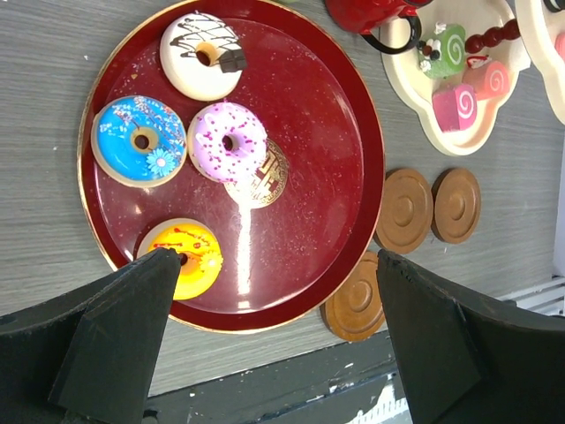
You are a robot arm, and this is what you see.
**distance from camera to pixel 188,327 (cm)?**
32.0

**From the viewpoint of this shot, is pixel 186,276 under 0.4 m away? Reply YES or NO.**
YES

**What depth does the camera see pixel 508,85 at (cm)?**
47.9

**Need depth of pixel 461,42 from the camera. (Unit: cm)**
42.8

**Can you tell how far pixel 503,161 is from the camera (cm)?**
56.2

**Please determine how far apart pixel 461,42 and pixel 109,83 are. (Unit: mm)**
408

